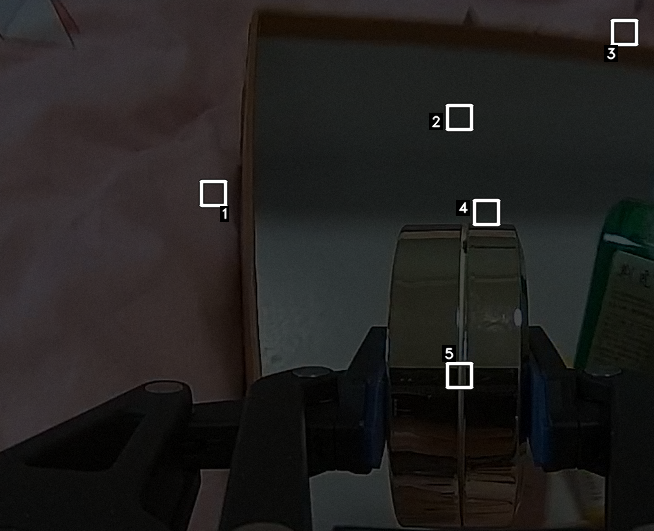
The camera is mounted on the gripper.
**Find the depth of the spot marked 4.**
approx. 0.373m

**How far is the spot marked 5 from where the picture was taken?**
approx. 0.123m

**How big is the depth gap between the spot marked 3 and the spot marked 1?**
approx. 0.133m

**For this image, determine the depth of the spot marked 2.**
approx. 0.339m

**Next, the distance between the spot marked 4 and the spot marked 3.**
approx. 0.216m

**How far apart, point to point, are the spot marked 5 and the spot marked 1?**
approx. 0.223m

